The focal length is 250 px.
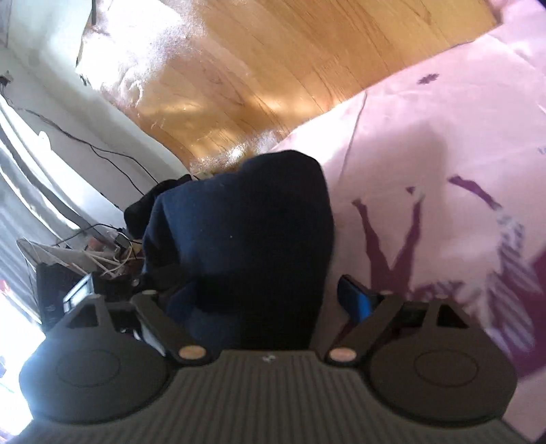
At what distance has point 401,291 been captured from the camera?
109 millimetres

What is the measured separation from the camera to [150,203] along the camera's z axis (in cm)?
35.8

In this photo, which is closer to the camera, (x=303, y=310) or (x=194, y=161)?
(x=303, y=310)

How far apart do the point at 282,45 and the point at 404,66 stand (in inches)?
7.03

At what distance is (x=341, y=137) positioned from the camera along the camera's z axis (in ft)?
0.838

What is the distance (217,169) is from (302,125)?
0.227 m

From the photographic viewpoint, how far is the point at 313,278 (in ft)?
0.426

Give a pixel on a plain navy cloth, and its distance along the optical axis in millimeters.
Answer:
(246, 232), 131 millimeters

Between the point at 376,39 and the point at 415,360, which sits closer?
the point at 415,360

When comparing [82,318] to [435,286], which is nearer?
[82,318]

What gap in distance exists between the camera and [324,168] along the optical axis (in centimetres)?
23.8

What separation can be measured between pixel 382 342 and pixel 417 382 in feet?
0.077

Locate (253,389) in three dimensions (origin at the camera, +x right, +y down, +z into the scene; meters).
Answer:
(-0.003, 0.035, 0.044)

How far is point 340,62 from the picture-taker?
0.295 meters

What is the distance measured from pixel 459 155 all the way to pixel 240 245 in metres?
0.151

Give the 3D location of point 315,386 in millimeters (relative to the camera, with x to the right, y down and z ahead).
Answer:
(10, 35, 44)

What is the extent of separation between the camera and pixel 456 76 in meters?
0.167

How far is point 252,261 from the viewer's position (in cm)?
12.8
